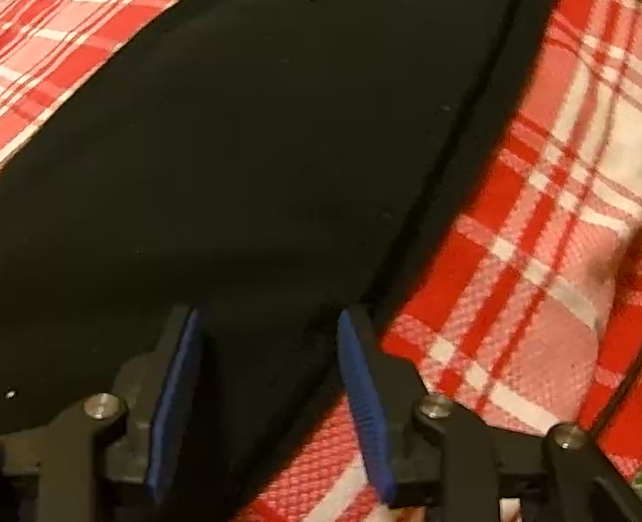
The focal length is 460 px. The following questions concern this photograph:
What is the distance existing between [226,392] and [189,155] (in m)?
0.078

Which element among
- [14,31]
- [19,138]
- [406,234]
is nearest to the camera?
[406,234]

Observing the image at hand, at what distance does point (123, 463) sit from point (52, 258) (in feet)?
0.297

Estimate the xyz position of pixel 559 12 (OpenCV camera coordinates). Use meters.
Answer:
(0.120, -0.114, 0.176)

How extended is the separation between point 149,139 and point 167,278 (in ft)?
0.179

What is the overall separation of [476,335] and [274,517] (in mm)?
78

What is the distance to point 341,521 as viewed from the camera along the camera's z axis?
11.2 centimetres

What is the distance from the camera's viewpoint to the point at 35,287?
0.409 feet

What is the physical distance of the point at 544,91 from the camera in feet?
0.545

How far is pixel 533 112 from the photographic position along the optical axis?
0.540 feet

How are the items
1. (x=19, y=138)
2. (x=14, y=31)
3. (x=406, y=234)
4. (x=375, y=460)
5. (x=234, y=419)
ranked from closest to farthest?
(x=375, y=460)
(x=234, y=419)
(x=406, y=234)
(x=19, y=138)
(x=14, y=31)

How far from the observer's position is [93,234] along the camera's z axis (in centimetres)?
13.3

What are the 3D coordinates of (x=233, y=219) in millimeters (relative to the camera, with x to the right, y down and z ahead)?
(-26, -12, 136)

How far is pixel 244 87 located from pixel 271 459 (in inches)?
4.93

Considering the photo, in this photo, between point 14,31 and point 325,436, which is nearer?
point 325,436

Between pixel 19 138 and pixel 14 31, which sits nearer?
pixel 19 138

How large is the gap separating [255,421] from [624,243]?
0.472ft

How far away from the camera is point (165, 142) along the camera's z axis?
0.486 ft

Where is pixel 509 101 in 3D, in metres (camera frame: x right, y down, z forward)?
(0.076, -0.060, 0.163)

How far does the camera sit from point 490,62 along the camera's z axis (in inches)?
6.29

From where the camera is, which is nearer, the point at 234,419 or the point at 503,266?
the point at 234,419

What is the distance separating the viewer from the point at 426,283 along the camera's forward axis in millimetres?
140

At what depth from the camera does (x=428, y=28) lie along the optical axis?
0.165 meters
